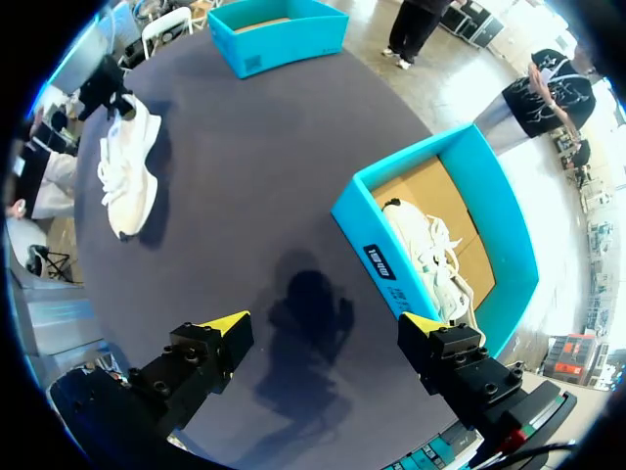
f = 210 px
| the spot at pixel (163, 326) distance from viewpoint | 10.8 inches |
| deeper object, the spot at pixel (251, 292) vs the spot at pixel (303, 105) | the spot at pixel (303, 105) |
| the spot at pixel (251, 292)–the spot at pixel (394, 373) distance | 12.3 inches |
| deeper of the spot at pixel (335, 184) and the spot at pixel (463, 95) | the spot at pixel (463, 95) |
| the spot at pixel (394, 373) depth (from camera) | 13.1 inches |
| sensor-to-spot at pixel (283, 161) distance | 13.7 inches |
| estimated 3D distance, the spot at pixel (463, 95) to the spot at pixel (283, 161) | 106.8 inches |
